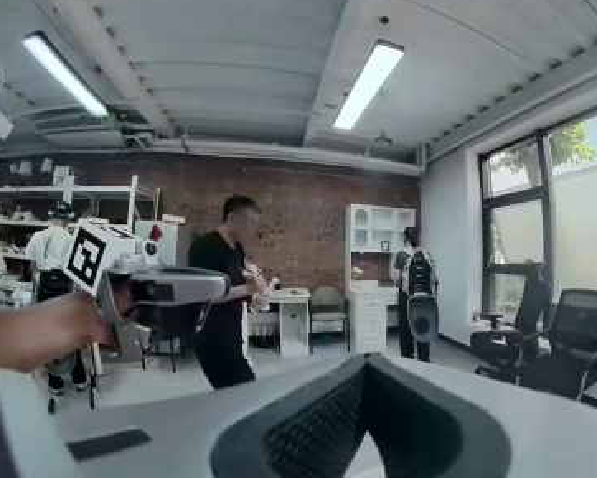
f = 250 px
Query: What's the camera's distance to the spot at pixel (244,190) (centimeters)? Reply in plain English.
Result: Close to 363 cm.
Query: Depth to the spot at pixel (291,272), please. Use centimeters. Reply in plain English.
Result: 361 cm.
Query: What's the depth of the spot at pixel (225,103) in this frame (centimeters)? Reply in plain English.
Result: It's roughly 282 cm from the lens.
Query: Can you tell me which is farther away, the spot at pixel (485,366) or the spot at pixel (485,150)? Reply in plain English.
Result: The spot at pixel (485,150).
